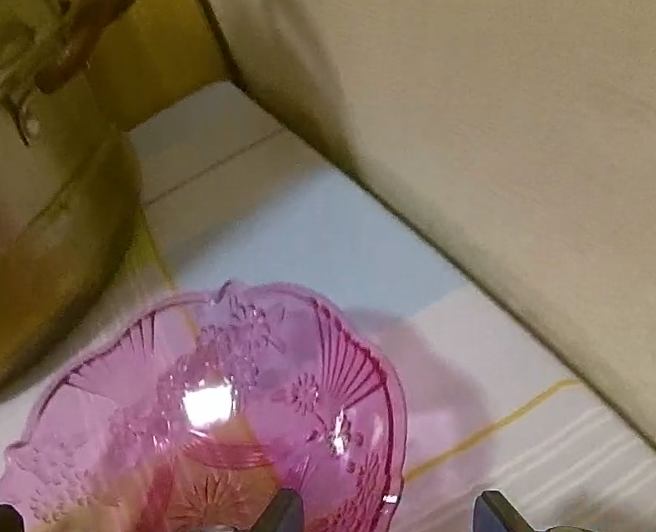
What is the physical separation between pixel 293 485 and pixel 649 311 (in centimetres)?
14.5

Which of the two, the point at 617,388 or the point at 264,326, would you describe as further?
the point at 264,326

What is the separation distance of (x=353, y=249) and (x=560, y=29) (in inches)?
7.38

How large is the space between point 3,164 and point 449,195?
0.732 ft

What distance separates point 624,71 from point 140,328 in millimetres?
225

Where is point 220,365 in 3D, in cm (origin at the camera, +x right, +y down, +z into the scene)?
(-4.8, 4.3, 26.9)

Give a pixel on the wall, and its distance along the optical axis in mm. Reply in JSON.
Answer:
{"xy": [638, 115], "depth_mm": 135}

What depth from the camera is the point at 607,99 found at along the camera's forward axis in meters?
0.142

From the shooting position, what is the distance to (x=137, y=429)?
26.9cm

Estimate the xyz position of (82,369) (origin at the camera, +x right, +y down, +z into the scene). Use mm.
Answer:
(-114, 44, 269)

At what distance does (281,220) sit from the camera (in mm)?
360

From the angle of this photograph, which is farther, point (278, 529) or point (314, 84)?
point (314, 84)

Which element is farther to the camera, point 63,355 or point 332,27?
point 63,355

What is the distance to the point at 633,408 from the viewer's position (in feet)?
0.663

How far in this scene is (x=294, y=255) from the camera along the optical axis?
13.08 inches

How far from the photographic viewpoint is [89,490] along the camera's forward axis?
25.3cm

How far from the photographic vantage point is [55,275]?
1.069ft

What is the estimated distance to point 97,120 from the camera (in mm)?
353
